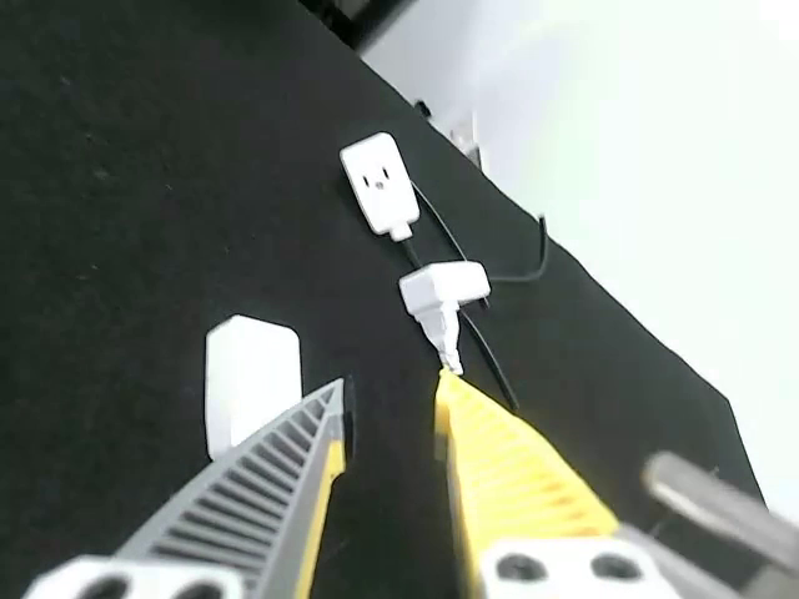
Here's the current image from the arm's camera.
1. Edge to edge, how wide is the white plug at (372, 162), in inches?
roughly 1.2 inches
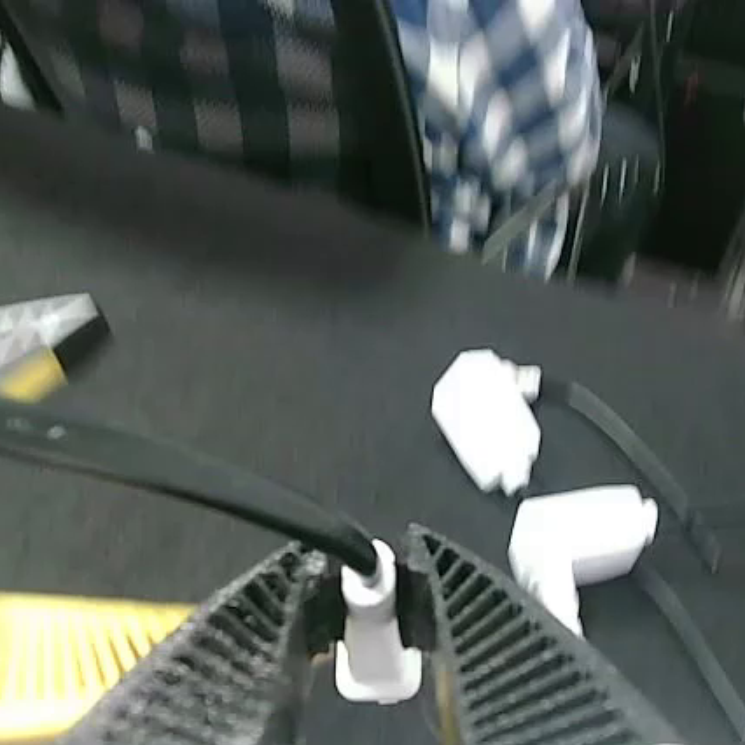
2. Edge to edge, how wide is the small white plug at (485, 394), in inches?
roughly 1.7 inches
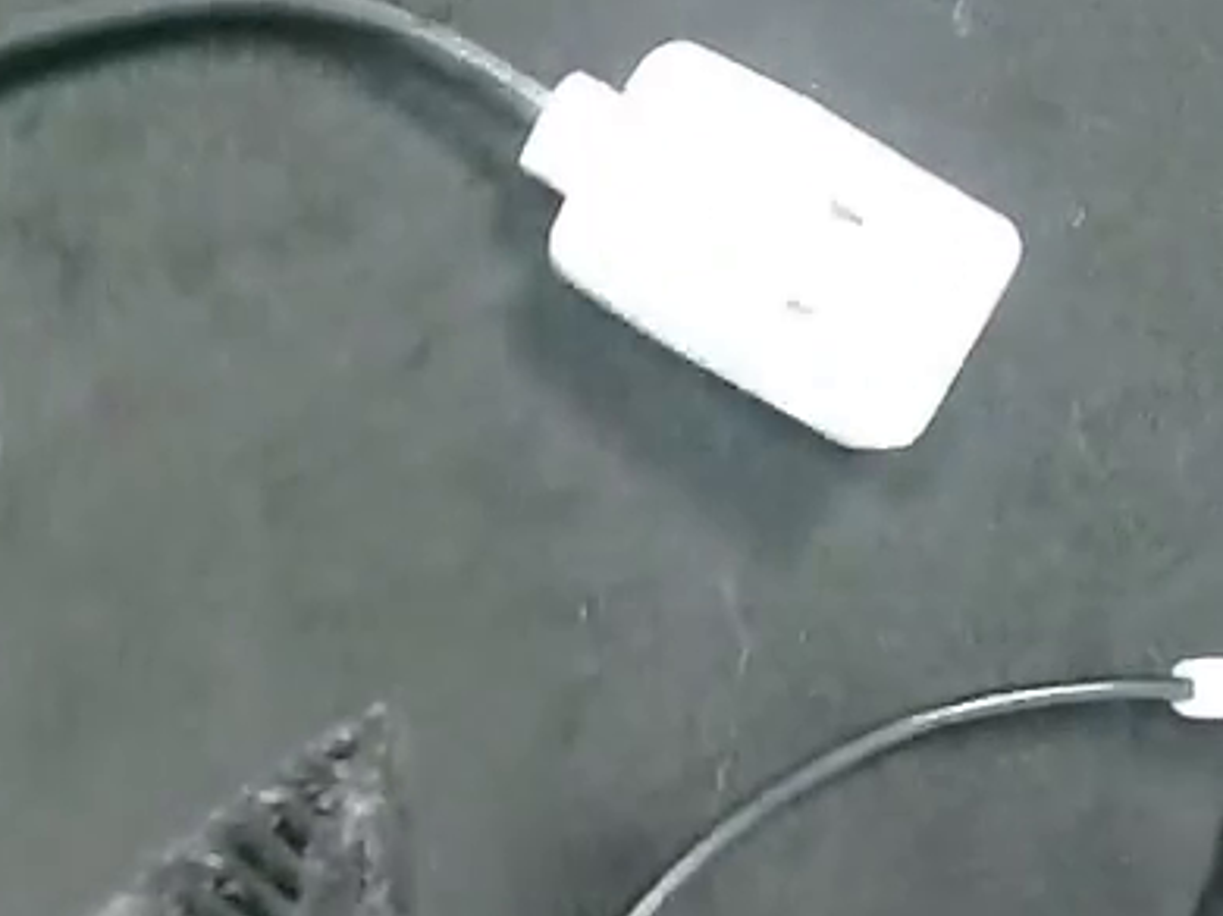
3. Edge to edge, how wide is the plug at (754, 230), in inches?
roughly 1.3 inches
